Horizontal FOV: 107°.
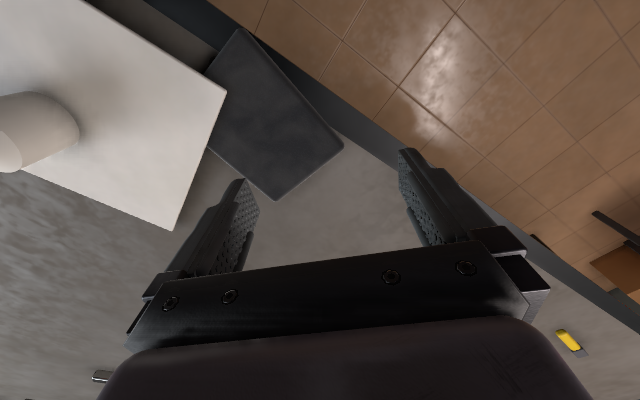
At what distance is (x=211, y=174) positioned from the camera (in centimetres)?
39.9

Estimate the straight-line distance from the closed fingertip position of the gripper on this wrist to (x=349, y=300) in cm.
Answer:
10.3

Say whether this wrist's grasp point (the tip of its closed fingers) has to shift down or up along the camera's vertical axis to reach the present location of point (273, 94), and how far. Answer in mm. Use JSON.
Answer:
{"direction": "up", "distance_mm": 127}

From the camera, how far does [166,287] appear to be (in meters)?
0.07

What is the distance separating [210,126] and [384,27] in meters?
0.90

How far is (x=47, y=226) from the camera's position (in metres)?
0.47

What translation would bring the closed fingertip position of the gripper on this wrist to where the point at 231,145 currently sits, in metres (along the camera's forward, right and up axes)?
(0.198, -0.133, 0.070)

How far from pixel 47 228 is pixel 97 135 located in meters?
0.30

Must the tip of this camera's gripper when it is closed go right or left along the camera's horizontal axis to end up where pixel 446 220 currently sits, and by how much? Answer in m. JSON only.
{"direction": "right", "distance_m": 0.044}

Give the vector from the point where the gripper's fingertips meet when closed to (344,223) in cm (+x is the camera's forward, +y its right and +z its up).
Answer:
(30.4, 4.5, -5.6)

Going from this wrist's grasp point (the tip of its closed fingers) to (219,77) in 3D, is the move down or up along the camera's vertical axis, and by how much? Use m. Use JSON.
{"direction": "up", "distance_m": 0.144}

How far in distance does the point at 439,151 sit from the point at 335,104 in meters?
1.04

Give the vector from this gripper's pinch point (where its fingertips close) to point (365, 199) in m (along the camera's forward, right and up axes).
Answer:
(0.272, 0.080, -0.010)

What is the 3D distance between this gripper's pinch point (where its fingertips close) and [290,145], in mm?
213

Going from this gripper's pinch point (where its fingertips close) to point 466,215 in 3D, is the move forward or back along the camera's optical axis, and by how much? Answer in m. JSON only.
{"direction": "back", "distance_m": 0.069}

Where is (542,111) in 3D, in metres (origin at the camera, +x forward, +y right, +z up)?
(1.074, 1.010, 0.402)

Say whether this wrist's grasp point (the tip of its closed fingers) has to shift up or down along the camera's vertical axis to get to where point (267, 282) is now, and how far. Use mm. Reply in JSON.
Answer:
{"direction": "down", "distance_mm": 34}

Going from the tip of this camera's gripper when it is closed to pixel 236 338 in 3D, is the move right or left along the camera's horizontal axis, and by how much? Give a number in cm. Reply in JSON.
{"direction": "left", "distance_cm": 2.2}

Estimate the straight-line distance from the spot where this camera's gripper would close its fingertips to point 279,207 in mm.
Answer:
295

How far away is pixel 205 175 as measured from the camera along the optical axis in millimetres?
401
